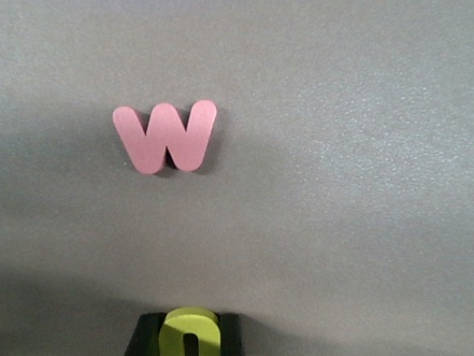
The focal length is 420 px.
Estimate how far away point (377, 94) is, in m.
0.149
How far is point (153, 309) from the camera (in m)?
0.157
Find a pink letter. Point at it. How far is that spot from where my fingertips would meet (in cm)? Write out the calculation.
Where the fingertips would meet: pixel (189, 335), depth: about 16.4 cm
Pink letter: pixel (146, 145), depth: about 14.4 cm
Forward = object depth - fingertip depth = 14.4 - 16.4 = -2.0 cm
Right of the fingertips: about -1.4 cm
Down from the fingertips: about -7.3 cm
Total distance = sqrt(forward^2 + right^2 + down^2) = sqrt((-2.0)^2 + (-1.4)^2 + (-7.3)^2) = 7.7 cm
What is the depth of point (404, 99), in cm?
14.9
